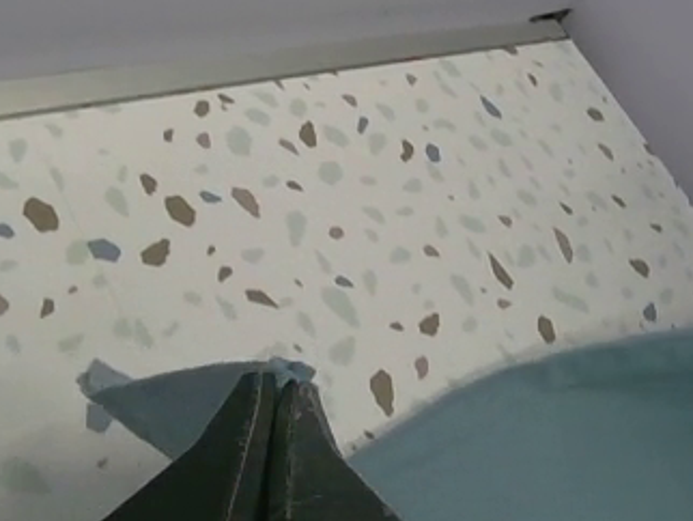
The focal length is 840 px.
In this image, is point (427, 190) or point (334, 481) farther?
point (427, 190)

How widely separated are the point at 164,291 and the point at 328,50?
0.764 feet

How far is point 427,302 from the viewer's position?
0.482m

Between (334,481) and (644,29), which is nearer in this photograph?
(334,481)

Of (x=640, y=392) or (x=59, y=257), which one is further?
(x=640, y=392)

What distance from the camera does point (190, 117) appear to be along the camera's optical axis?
460 mm

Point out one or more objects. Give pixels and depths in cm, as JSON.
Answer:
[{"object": "metal strip", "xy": [54, 89], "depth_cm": 42.7}]

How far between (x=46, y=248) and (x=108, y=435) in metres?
0.091

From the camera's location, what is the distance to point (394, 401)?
1.420 ft

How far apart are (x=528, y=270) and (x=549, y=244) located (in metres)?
0.037

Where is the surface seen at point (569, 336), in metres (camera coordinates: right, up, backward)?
(0.140, -0.048, -0.531)

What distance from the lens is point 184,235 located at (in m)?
0.417

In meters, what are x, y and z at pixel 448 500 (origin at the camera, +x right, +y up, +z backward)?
(0.051, -0.119, -0.418)

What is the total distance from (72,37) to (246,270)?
150 millimetres

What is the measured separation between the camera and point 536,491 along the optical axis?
45.2 centimetres

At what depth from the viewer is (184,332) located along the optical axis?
389mm

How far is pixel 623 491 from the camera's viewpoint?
0.485 m

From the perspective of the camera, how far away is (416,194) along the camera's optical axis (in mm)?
525
